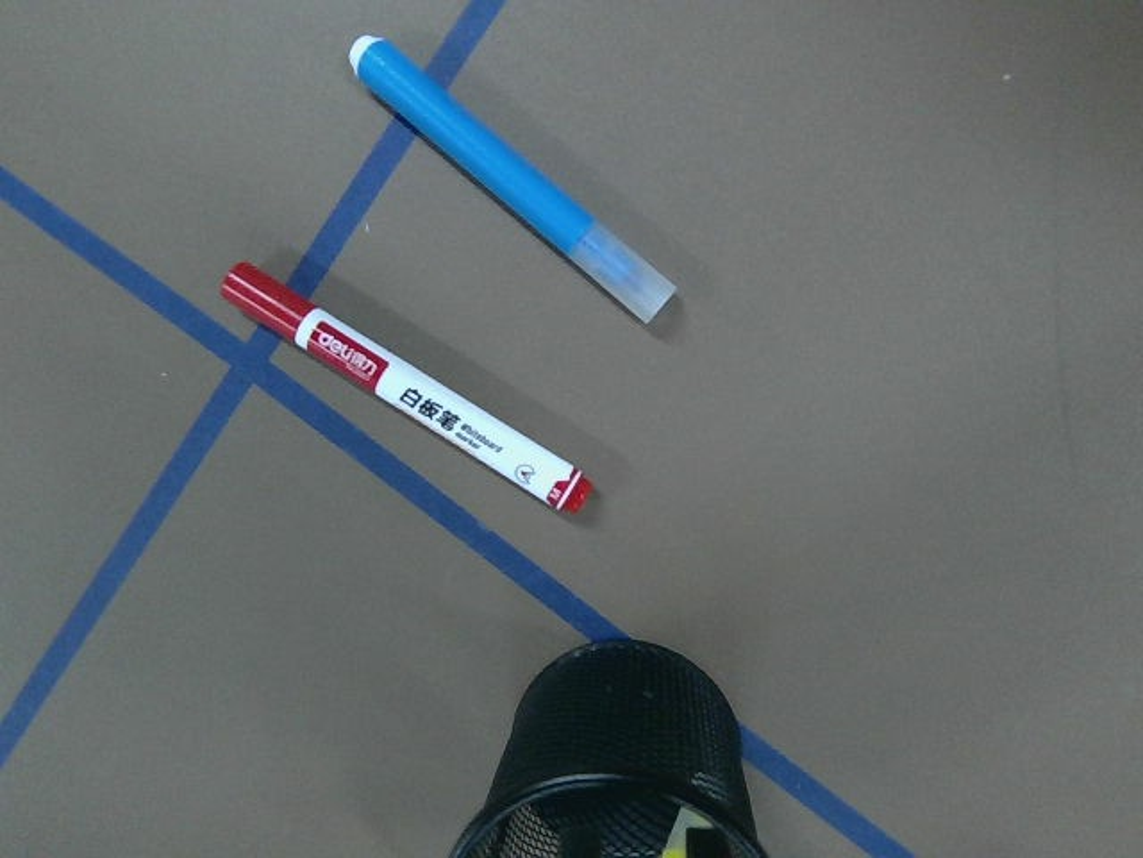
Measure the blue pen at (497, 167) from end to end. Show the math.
True size ≈ 13.3 cm
Opposite edges: (353, 44), (661, 306)
Apparent size = √((661 − 353)² + (306 − 44)²) = 404 px
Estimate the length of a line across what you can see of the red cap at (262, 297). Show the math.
True size ≈ 3.0 cm
Opposite edges: (227, 274), (298, 321)
Apparent size = √((298 − 227)² + (321 − 274)²) = 85 px
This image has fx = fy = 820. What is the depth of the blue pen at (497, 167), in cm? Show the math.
Depth = focal length × true size / apparent size = 820 × 13.3 / 404 = 27.0 cm
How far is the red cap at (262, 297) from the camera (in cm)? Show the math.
Depth = focal length × true size / apparent size = 820 × 3.0 / 85 = 28.9 cm
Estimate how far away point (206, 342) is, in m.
0.299
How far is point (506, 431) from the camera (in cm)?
28.0
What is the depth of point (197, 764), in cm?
31.7
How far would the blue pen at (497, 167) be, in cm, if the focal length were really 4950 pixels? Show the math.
Depth = focal length × true size / apparent size = 4950 × 13.3 / 404 = 163.0 cm
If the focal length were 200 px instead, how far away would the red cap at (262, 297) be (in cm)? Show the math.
Depth = focal length × true size / apparent size = 200 × 3.0 / 85 = 7.1 cm
